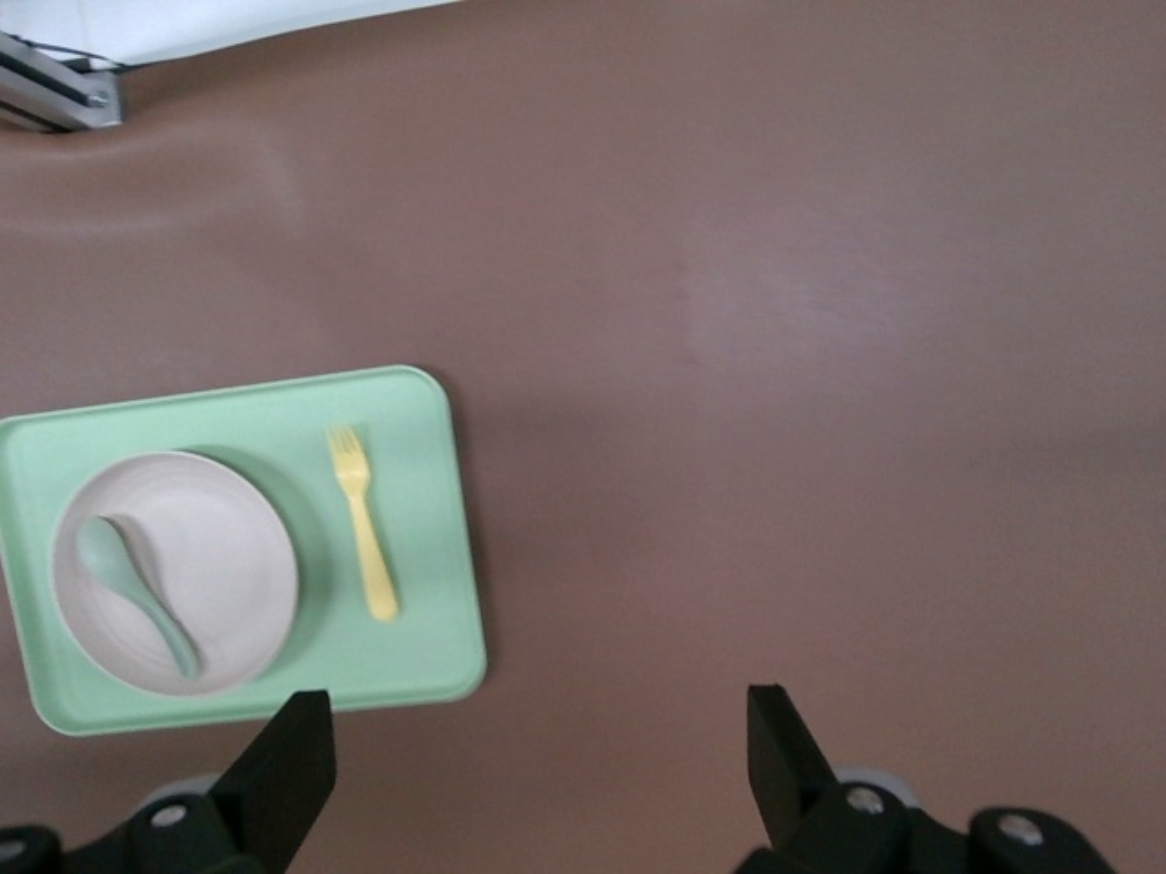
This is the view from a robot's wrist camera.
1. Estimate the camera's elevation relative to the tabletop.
53.7 cm
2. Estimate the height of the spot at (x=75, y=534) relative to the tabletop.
2.2 cm
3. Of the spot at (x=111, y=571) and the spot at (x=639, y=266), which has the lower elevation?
The spot at (x=639, y=266)
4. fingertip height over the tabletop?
38.2 cm
